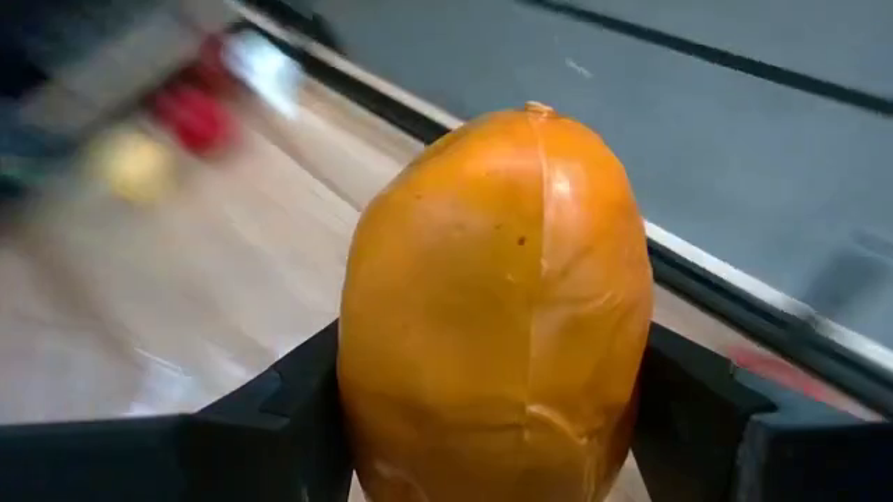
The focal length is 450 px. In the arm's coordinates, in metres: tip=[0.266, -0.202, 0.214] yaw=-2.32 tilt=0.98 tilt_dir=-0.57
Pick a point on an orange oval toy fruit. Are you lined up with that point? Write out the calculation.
Orange oval toy fruit: at (497, 297)
Where the gripper would land if lowered straight down: (498, 330)
Gap right in the picture ≈ 0.007 m
Gap up in the picture ≈ -0.013 m (measured parallel to the ground, though from here the point appears above the landing spot)
Picture right, in the arm's axes = (cos(yaw), sin(yaw)) = (cos(-2.32), sin(-2.32)) = (-0.681, -0.732)
Picture up, in the arm's axes = (-sin(yaw), cos(yaw)) = (0.732, -0.681)
Move = gap right · picture right + gap up · picture up = 0.007 · (-0.681, -0.732) + (-0.013) · (0.732, -0.681) = (-0.014, 0.004) m
New position = tip + move = (0.266, -0.202) + (-0.014, 0.004) = (0.252, -0.198) m
Distance to move = √((-0.014)² + 0.004²) = 0.015 m
Lined up (within 0.02 m)? 0.015 < 0.02, so yes
